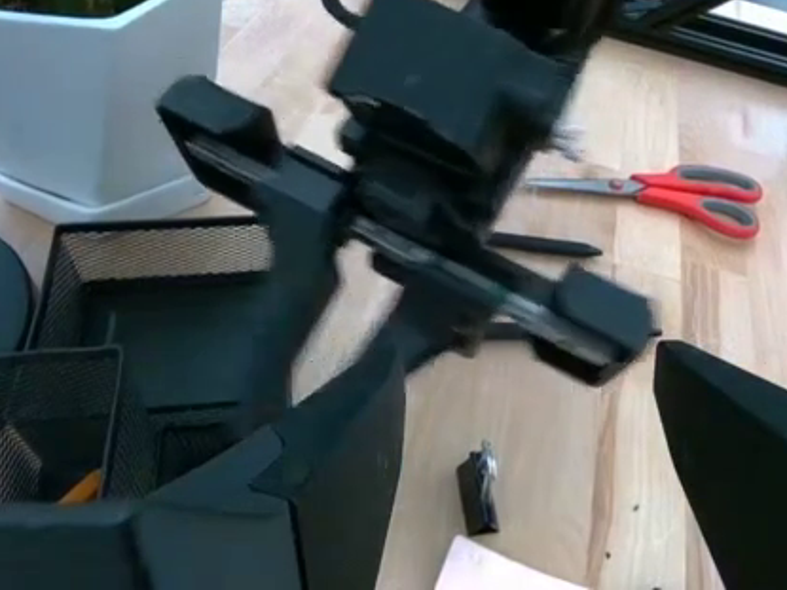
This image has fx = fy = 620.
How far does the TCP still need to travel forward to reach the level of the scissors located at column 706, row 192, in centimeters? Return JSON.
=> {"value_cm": 34.8}
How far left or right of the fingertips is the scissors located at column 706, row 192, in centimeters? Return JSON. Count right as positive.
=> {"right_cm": 16.5}
